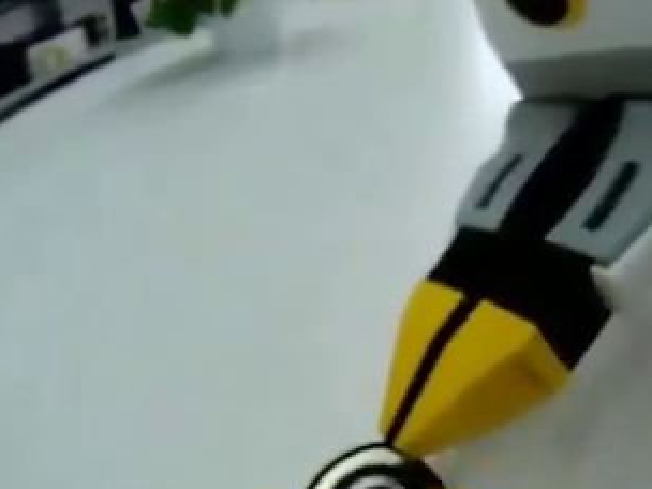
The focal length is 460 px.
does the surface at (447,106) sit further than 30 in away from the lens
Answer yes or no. no
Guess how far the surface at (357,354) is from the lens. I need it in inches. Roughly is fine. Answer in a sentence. From the lens, the surface at (357,354) is about 7 in away.
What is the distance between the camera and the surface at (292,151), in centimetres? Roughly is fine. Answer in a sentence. The camera sees the surface at (292,151) at a depth of 36 cm.
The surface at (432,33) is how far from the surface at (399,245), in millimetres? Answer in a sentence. Measured point to point, the surface at (399,245) and the surface at (432,33) are 619 mm apart.
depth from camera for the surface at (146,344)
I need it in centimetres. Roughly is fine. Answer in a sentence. The surface at (146,344) is at a depth of 21 cm.
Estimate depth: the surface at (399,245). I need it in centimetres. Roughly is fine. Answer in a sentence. The estimated depth of the surface at (399,245) from the camera is 25 cm.
